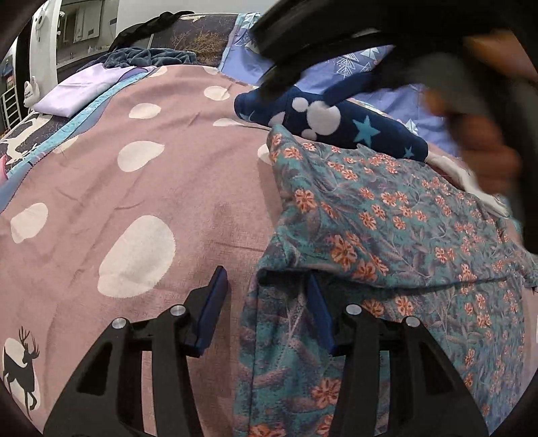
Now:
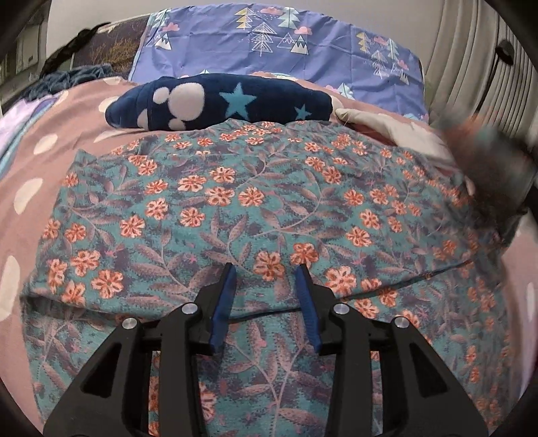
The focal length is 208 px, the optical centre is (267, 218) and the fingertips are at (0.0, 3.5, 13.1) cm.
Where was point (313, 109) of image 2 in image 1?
[416, 152]
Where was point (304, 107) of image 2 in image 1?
[411, 149]
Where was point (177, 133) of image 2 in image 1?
[336, 147]
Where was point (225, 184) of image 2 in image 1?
[405, 204]
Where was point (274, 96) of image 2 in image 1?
[392, 135]
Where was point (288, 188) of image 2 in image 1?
[433, 214]
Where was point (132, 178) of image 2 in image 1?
[343, 180]
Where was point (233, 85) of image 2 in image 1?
[363, 117]
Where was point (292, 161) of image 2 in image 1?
[430, 196]
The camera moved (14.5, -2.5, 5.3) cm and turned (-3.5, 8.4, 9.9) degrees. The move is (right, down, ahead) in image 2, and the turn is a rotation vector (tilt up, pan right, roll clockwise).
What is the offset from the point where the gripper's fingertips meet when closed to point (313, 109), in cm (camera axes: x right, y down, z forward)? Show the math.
Match in image 1: (416, 152)
Lens distortion: too large to triangulate
Estimated depth ≈ 26.7 cm
Right of the camera ≈ 6.7 cm
Down from the camera ≈ -15.9 cm
From the fingertips = (right, down, depth) - fingertips = (6.7, -15.9, 26.7) - (0.0, 3.5, 13.1) = (6.7, -19.4, 13.6) cm
Is that point where the fingertips would close? no
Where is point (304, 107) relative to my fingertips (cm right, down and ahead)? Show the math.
Match in image 1: (411, 149)
Lens distortion: too large to triangulate
Estimated depth ≈ 26.5 cm
Right of the camera ≈ 5.3 cm
Down from the camera ≈ -16.0 cm
From the fingertips = (right, down, depth) - fingertips = (5.3, -16.0, 26.5) - (0.0, 3.5, 13.1) = (5.3, -19.5, 13.4) cm
Is that point where the fingertips would close? no
